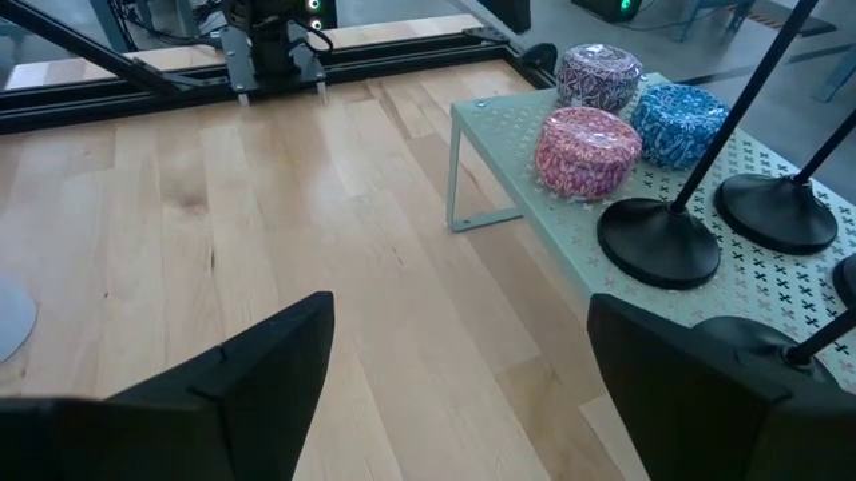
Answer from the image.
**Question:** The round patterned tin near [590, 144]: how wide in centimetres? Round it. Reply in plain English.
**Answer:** The round patterned tin near [590, 144] is approximately 6 cm in width.

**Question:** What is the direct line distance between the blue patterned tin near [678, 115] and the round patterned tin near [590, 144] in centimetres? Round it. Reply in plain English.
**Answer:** A string stretched from the blue patterned tin near [678, 115] to the round patterned tin near [590, 144] would measure 8 cm.

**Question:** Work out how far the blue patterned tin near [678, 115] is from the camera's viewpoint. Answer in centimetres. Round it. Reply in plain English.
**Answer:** The picture puts the blue patterned tin near [678, 115] at a depth of 29 cm.

